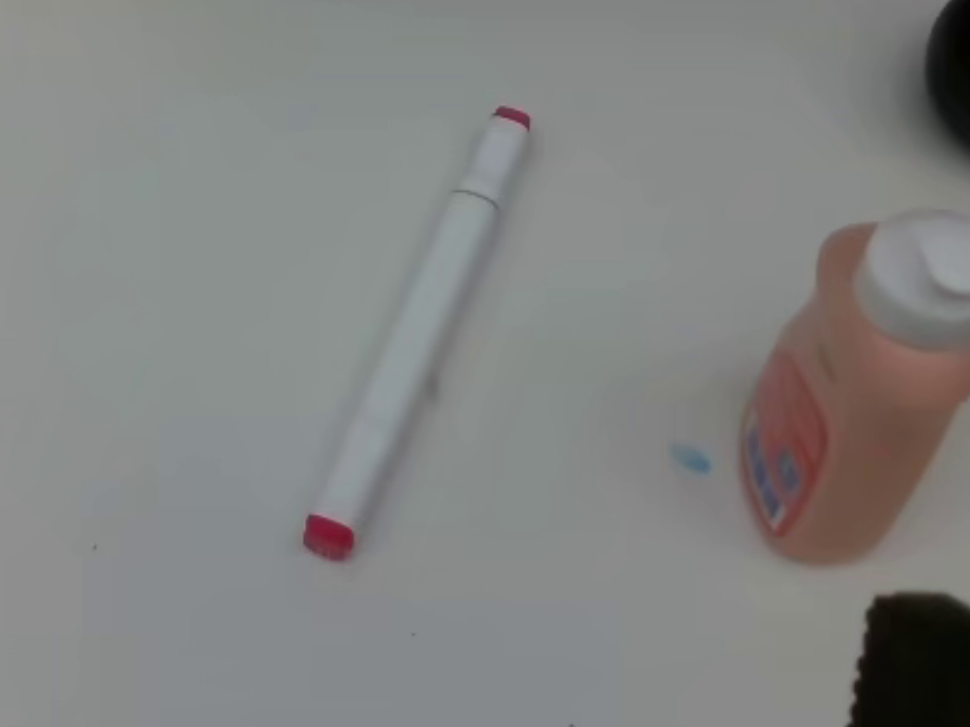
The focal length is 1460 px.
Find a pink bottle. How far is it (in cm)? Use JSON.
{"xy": [872, 371], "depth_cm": 31.1}
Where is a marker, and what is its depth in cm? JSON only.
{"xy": [439, 292], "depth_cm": 40.1}
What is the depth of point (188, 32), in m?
0.468
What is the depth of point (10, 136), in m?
0.445
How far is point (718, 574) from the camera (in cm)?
36.5
